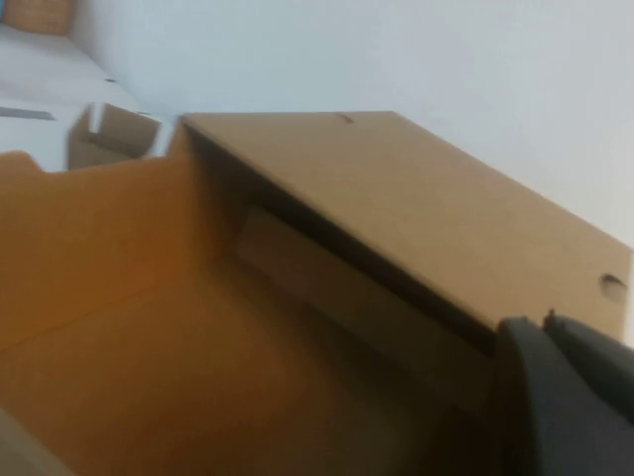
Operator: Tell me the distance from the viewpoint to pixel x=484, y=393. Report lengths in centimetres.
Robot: 44.3 cm.
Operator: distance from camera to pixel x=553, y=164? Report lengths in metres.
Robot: 0.603 m.
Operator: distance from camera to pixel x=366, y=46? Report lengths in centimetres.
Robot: 70.7 cm.
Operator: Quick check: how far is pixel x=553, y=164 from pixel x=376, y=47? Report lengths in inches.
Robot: 9.5 in.
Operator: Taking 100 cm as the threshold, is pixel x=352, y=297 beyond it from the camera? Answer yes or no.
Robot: No.
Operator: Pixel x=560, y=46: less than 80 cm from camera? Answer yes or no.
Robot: Yes.
